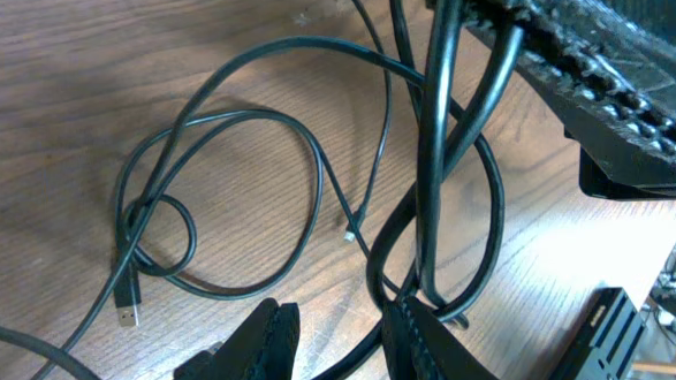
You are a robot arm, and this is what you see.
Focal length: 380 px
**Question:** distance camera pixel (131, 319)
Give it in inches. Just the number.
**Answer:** 9.3

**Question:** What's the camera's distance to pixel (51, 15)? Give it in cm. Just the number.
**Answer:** 25.9

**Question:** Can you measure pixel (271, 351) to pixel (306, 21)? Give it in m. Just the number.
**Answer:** 0.341

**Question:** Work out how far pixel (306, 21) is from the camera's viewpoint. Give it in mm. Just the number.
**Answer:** 356

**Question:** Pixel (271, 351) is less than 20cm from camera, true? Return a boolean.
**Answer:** true

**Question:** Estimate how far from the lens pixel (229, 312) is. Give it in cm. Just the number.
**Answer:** 26.3

